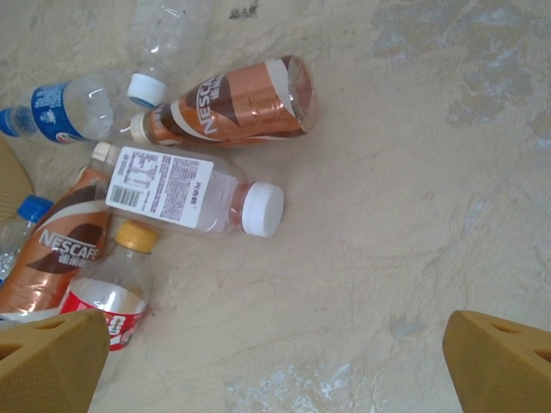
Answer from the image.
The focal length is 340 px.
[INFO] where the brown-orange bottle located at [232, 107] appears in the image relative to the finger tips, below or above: above
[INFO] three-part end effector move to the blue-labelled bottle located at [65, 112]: left 18.8 cm / up 1.1 cm / forward 23.2 cm
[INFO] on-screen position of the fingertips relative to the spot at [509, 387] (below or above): above
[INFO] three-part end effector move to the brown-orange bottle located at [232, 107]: left 3.2 cm / up 2.5 cm / forward 17.7 cm
